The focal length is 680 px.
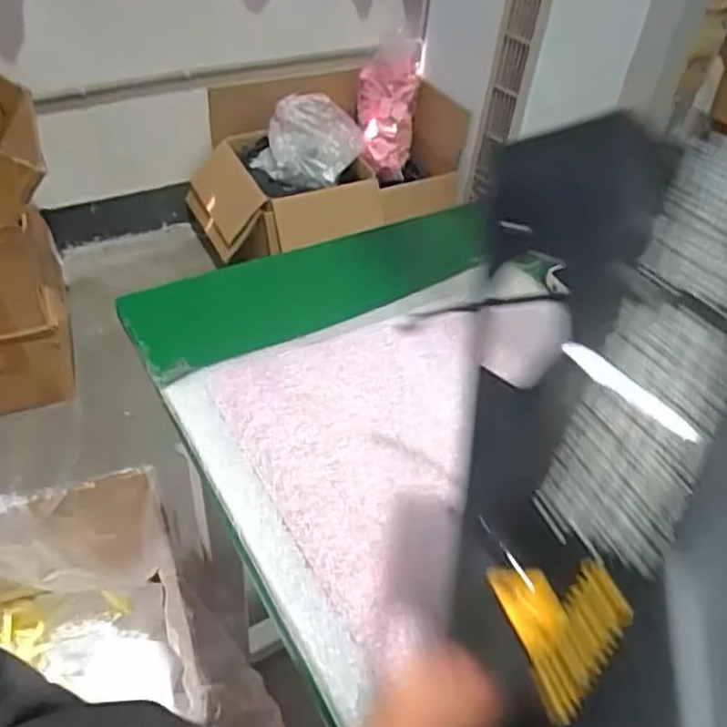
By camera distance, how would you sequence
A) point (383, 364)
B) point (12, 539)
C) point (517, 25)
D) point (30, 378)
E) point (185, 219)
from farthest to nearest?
1. point (185, 219)
2. point (517, 25)
3. point (30, 378)
4. point (12, 539)
5. point (383, 364)

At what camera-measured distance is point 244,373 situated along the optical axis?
49.6 cm

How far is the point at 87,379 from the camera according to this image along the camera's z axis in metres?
1.49

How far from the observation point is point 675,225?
4.82 inches

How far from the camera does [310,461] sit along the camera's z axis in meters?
0.44

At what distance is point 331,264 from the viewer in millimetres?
638

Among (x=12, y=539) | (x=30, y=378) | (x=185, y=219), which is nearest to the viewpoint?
(x=12, y=539)

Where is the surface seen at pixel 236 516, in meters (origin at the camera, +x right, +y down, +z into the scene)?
(-0.079, 0.095, 0.425)

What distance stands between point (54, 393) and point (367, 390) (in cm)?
118.4

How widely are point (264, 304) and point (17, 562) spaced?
0.52 metres

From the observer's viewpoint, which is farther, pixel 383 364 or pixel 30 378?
pixel 30 378

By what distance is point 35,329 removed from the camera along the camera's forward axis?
1.33 metres

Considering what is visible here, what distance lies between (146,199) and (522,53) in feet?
3.52

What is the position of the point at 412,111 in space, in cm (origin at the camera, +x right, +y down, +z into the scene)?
(14.3, -73.9, 200.2)

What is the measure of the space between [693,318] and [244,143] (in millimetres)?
1814

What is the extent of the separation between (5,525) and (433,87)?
1.73m

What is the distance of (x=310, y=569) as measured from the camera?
1.294 feet

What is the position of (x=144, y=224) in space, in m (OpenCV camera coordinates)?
(-0.603, -0.382, 1.879)

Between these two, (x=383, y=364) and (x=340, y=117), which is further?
(x=340, y=117)

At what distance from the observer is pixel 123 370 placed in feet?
4.81

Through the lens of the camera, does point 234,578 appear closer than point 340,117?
Yes

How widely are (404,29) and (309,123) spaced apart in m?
0.40

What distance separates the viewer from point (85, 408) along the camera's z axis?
1.50 metres
